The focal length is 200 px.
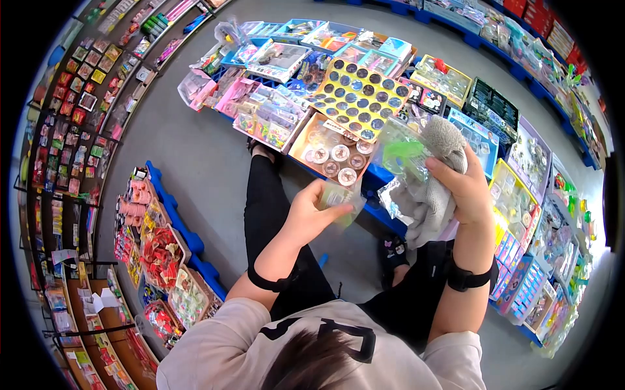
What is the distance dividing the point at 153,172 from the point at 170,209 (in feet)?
1.333

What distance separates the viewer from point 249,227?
608mm

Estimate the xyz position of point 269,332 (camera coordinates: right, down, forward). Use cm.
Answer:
(-5.7, 16.7, 21.2)

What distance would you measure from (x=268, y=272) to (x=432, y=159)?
0.968ft

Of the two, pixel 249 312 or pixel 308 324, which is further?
pixel 249 312

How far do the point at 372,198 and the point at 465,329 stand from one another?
25.19 inches

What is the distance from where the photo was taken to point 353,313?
358 millimetres

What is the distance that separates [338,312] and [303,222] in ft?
0.703

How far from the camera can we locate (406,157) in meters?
0.231

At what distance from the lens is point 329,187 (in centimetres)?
30.0

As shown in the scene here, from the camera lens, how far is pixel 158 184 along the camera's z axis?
105.8cm

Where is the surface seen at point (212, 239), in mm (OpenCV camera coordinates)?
(-570, 209, 1008)

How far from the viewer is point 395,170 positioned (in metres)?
0.251

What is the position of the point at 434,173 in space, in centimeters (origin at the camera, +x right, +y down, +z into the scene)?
(14.5, -3.4, 20.8)

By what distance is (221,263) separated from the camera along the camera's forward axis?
0.961 meters

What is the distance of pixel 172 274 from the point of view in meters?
0.711

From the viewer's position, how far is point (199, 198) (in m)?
1.082

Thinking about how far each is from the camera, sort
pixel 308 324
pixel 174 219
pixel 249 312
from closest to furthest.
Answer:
pixel 308 324 → pixel 249 312 → pixel 174 219

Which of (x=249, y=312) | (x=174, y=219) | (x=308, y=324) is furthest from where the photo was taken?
(x=174, y=219)

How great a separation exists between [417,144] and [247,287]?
362 mm

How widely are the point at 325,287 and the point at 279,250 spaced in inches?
11.15
